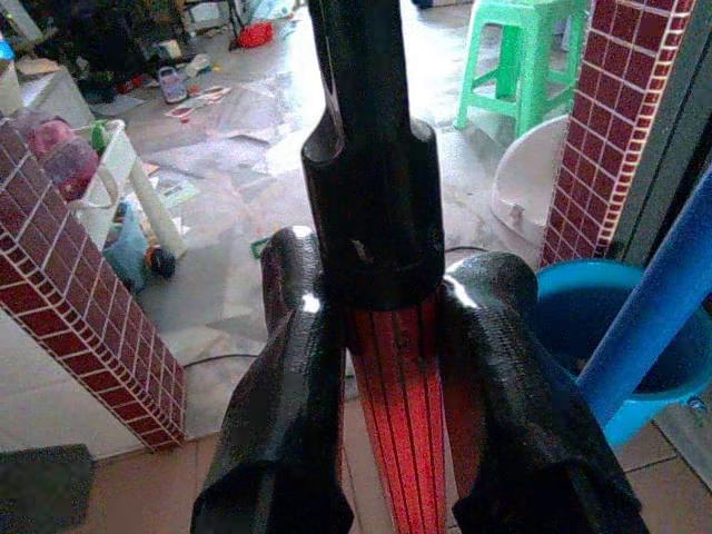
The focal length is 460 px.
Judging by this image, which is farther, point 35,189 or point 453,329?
point 35,189

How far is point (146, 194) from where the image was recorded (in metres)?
1.141

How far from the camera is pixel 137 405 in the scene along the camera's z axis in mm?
769

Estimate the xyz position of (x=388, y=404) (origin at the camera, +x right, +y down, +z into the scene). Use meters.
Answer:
(0.006, 0.031, 0.102)

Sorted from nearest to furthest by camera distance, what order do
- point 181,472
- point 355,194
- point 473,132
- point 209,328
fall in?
point 355,194, point 181,472, point 209,328, point 473,132

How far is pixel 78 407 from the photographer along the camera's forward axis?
759 millimetres

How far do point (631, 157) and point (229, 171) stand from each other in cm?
124.9

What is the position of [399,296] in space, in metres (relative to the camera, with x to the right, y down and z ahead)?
(0.007, 0.005, 0.080)

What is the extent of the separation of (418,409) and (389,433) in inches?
0.47

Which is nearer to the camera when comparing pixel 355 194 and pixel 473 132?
pixel 355 194

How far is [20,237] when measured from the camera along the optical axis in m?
0.557

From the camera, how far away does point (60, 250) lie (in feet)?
2.090

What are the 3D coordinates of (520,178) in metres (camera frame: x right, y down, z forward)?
(0.422, -0.231, 1.199)

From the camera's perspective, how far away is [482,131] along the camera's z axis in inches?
61.37

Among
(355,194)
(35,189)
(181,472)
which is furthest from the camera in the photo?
(181,472)

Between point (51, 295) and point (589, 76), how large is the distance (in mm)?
876

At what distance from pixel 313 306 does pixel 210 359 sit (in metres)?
0.998

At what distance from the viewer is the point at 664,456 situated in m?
0.748

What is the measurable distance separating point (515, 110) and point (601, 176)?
736 millimetres

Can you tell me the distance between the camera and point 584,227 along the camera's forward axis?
2.776 feet

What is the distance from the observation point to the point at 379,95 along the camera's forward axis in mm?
62

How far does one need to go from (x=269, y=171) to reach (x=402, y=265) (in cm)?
153.6

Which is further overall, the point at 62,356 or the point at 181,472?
the point at 181,472
